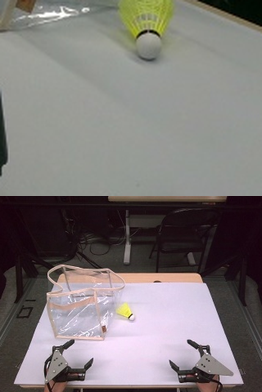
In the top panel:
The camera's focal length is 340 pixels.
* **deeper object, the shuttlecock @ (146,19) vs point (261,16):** point (261,16)
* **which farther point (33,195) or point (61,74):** point (61,74)
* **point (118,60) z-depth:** 13.4 inches
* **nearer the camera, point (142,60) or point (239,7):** point (142,60)
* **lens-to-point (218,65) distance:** 14.5 inches
